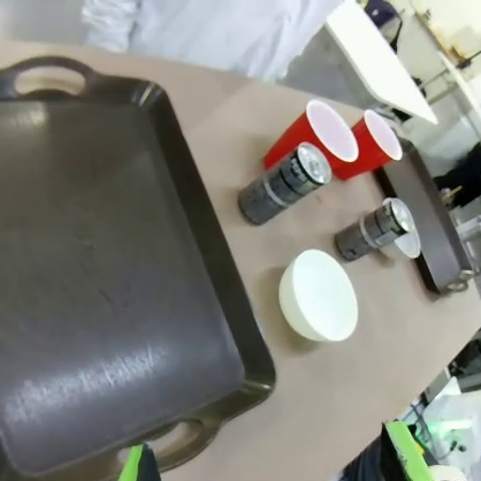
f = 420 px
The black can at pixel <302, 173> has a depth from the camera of 43.8 cm.
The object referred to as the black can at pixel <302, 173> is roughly 11.9 cm long.
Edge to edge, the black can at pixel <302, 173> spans 4.6 cm.
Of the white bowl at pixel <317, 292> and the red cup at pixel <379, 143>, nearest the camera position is the white bowl.
